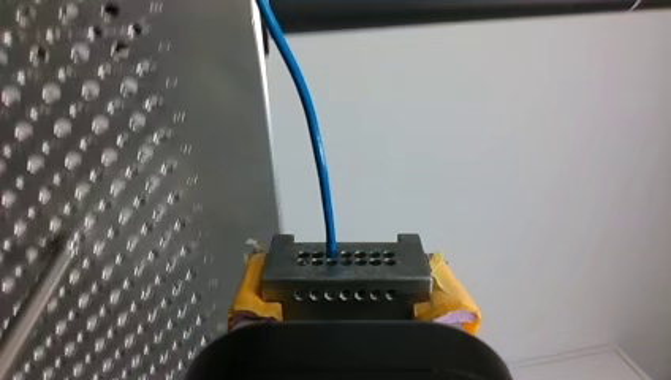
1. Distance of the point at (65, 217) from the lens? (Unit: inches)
11.3 inches.
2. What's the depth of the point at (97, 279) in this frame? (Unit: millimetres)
310 millimetres.
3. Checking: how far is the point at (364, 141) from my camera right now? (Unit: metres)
1.053 metres.
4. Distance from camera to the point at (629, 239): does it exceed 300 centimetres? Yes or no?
No.
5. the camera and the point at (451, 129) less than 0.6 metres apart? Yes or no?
No.
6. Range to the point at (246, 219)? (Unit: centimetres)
31.0 centimetres.
